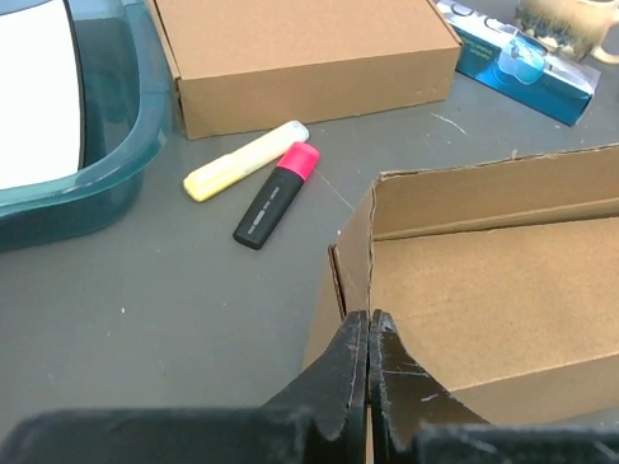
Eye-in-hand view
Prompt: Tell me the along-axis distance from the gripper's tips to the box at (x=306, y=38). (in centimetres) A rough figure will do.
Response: 34 cm

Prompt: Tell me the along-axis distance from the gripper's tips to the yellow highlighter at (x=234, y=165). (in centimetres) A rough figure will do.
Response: 24 cm

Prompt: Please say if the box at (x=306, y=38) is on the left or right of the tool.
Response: Left

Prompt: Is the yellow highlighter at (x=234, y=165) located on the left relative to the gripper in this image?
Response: Yes

